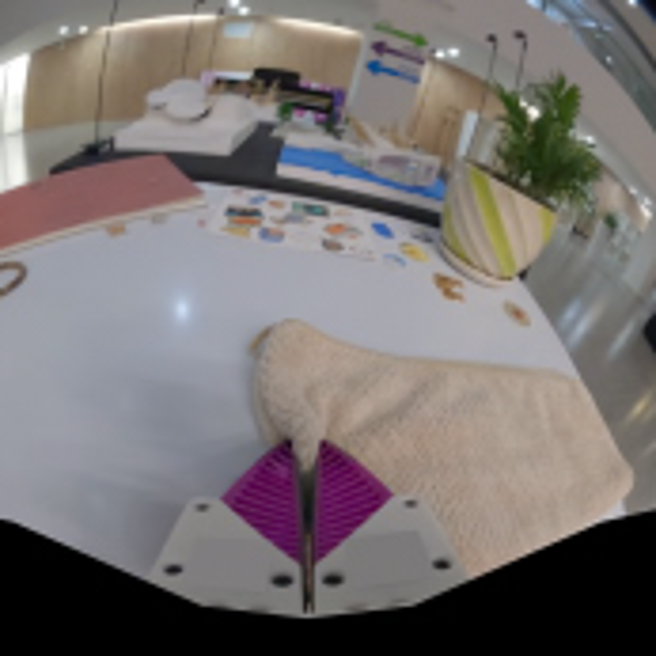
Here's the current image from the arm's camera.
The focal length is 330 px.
Which is more close to camera, the spot at pixel x=293, y=130 or the spot at pixel x=225, y=350? -> spot at pixel x=225, y=350
distance camera the spot at pixel x=96, y=282
I need it in centimeters. Leave out the unit. -> 26
Calculate the distance from the spot at pixel x=293, y=130 to the spot at pixel x=100, y=263. I need it in centimeters. Leave out the unit. -> 95
Could you estimate how far the spot at pixel x=350, y=244 is from the camera? I need it in centimeters. Leave out the unit. -> 43
Which one is closer up, the spot at pixel x=100, y=263 or the spot at pixel x=267, y=221? -> spot at pixel x=100, y=263
Quick sanity check: the spot at pixel x=434, y=233 more than 40cm out from the camera? -> Yes
Not the pixel distance, the real one: how far is the spot at pixel x=434, y=233 from the spot at pixel x=267, y=221? I need it in centimeters. Leave out the unit. -> 30
What distance is there between the spot at pixel x=225, y=350 and the spot at pixel x=96, y=282? I need it in centimeters. Leave out the unit. -> 16
